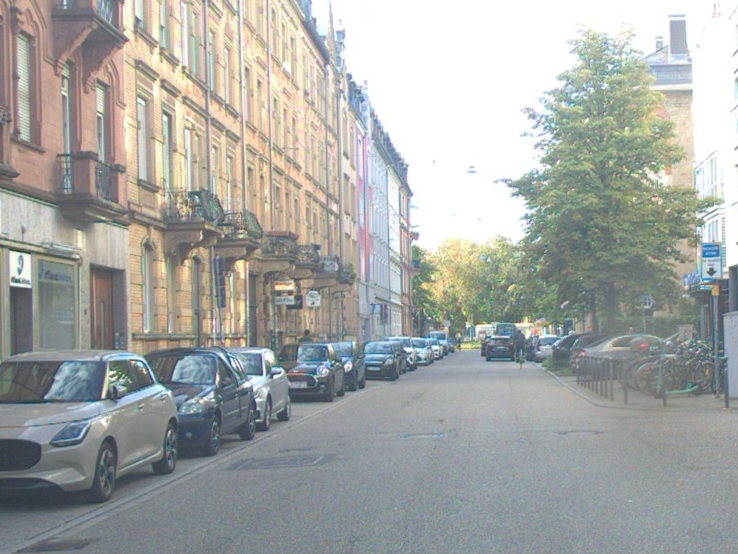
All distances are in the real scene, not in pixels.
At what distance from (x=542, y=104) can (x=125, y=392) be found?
112 ft

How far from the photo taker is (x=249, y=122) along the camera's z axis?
45.6m

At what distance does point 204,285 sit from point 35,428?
25072 millimetres

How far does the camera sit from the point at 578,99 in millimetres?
47683

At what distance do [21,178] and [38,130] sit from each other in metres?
3.61

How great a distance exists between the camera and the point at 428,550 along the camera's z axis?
338 inches

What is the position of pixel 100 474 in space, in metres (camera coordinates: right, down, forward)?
(-2.68, 1.89, 12.30)

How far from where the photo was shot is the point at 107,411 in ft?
42.2

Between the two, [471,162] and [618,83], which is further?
[471,162]

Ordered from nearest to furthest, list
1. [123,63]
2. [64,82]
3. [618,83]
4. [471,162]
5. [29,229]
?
[29,229] → [64,82] → [123,63] → [618,83] → [471,162]

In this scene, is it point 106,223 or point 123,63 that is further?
point 123,63

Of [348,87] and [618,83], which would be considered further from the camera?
[348,87]

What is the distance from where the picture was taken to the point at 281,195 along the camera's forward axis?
51.1 meters

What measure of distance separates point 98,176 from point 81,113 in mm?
1860

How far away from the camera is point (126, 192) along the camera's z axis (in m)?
26.9

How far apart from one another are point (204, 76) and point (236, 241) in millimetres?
4877

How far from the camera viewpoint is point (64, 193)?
2520 cm

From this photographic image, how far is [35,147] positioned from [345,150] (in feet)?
161

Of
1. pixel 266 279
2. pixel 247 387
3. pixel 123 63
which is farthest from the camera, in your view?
pixel 266 279

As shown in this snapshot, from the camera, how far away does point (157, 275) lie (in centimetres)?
3192

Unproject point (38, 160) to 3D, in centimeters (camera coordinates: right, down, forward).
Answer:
(-629, -211, 2393)

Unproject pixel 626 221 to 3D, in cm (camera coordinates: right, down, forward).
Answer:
(957, -200, 4396)

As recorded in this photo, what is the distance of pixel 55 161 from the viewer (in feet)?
81.5
